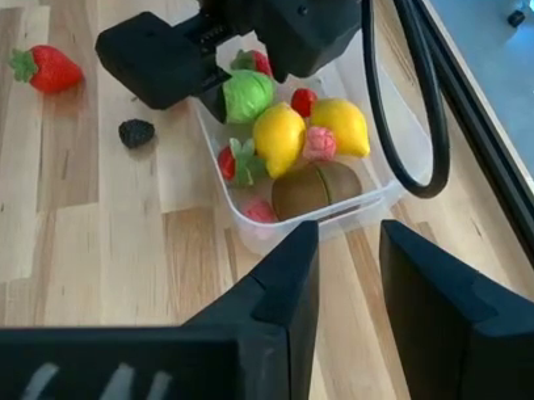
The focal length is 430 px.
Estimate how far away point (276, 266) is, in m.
0.078
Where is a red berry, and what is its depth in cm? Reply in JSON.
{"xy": [305, 97], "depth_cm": 35.8}
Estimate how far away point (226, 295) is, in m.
0.068
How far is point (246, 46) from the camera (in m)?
0.400
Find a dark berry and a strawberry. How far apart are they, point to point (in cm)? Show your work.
Dark berry: at (137, 131), depth ≈ 33.6 cm
Strawberry: at (42, 66), depth ≈ 33.9 cm
Offset across the image ≈ 9.4 cm
Depth offset = 33.9 - 33.6 = 0.3 cm
Distance = √(offset across the image² + depth offset²) = √(9.4² + 0.3²) = 9.4 cm
